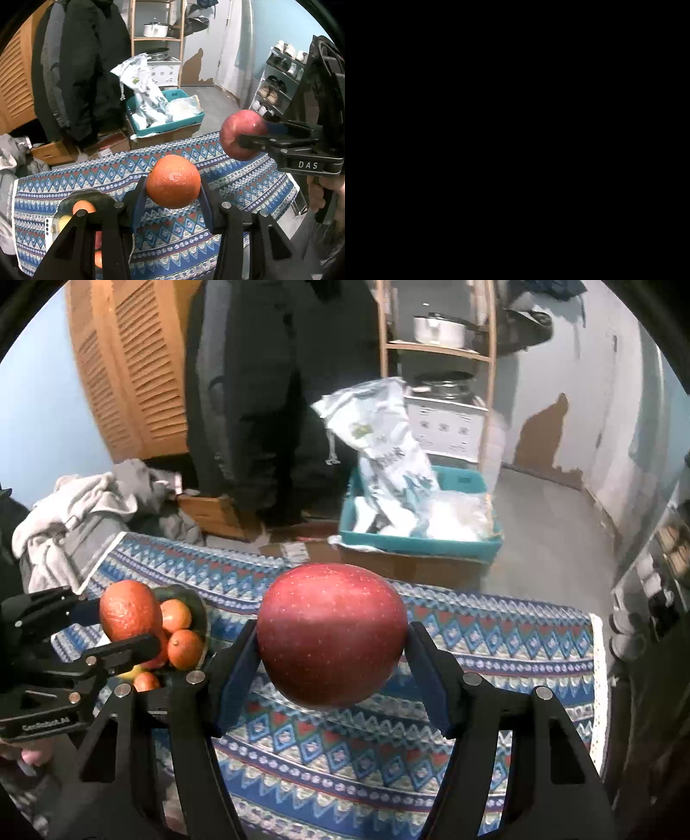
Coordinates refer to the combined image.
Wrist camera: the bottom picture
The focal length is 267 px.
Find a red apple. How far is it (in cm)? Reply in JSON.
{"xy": [331, 634], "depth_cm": 9.4}
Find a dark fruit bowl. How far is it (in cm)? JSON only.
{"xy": [196, 604], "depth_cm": 39.6}
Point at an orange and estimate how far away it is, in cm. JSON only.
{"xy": [129, 611], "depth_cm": 12.0}
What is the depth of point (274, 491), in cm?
66.6
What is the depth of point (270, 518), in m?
0.925
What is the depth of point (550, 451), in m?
1.092
